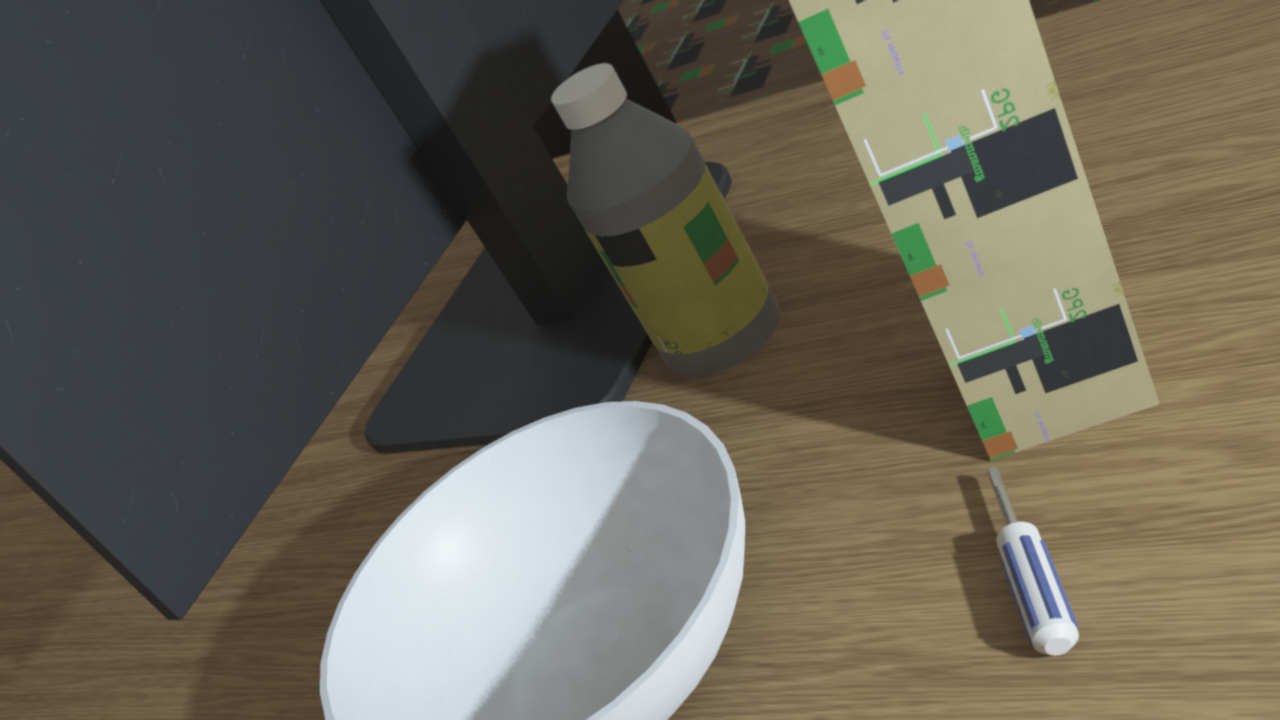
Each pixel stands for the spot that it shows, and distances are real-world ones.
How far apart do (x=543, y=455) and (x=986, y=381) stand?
0.184m

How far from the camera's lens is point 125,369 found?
477mm

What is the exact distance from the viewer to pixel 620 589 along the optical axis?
503 mm

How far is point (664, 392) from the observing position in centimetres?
60.0

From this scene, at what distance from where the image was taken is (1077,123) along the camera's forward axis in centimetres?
60.9

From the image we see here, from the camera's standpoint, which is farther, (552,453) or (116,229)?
(552,453)

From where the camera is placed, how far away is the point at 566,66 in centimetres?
73.8

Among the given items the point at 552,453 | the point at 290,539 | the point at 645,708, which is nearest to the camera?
the point at 645,708

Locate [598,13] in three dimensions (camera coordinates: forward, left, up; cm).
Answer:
(77.3, 2.6, 21.3)

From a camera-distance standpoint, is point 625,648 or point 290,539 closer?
point 625,648

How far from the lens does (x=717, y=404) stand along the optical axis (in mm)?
573

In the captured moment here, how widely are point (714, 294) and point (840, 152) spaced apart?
0.171 meters

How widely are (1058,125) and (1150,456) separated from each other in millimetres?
126

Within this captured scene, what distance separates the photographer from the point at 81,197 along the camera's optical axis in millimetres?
470

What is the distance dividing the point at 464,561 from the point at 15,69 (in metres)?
0.252

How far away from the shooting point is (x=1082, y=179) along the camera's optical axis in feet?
1.301

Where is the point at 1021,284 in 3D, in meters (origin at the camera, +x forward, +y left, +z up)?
(0.420, -0.128, 0.025)
